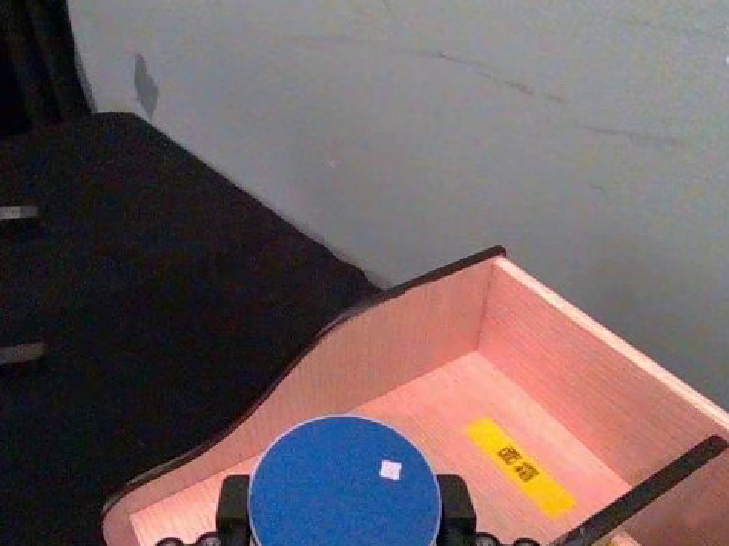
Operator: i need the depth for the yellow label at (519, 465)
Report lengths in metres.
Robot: Maybe 0.242 metres.
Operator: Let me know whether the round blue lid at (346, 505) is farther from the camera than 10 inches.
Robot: nope
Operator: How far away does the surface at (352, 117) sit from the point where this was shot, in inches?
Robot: Around 16.4 inches.
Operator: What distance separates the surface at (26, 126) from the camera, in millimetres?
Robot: Roughly 826 millimetres from the viewpoint.
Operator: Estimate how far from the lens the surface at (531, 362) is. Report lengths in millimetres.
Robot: Roughly 262 millimetres from the viewpoint.
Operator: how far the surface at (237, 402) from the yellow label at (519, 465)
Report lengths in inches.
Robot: I get 7.6 inches.
